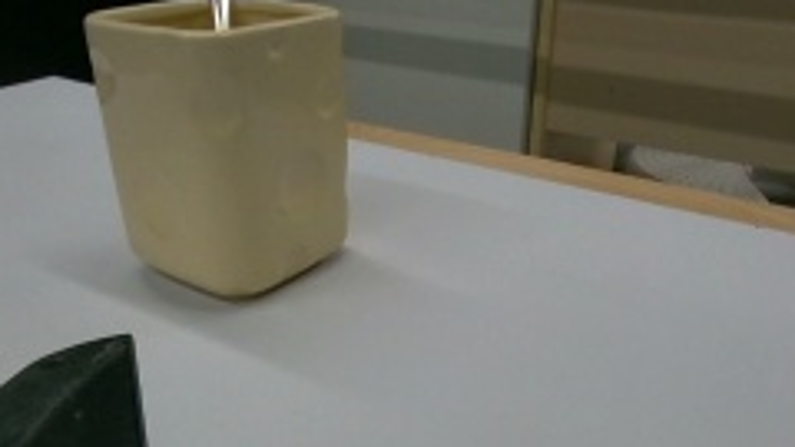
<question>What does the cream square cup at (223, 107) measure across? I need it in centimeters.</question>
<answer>10</answer>
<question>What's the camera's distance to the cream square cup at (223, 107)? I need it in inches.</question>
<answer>10</answer>
